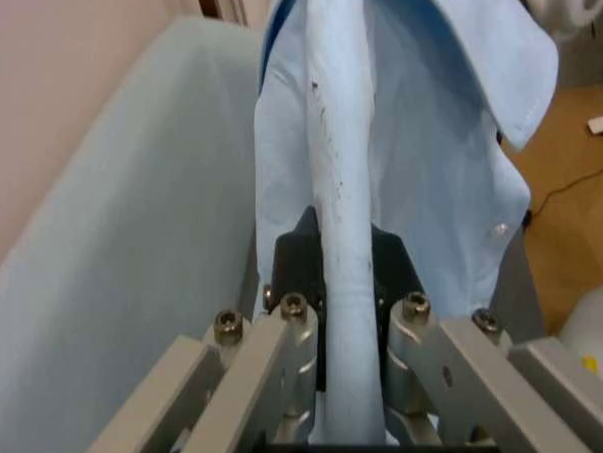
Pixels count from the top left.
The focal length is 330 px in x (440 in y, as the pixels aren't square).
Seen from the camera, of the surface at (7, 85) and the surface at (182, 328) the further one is the surface at (182, 328).
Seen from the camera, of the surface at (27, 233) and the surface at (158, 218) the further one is the surface at (158, 218).
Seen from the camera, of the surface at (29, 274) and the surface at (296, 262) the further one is the surface at (29, 274).
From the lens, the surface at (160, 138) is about 55.5 cm away.
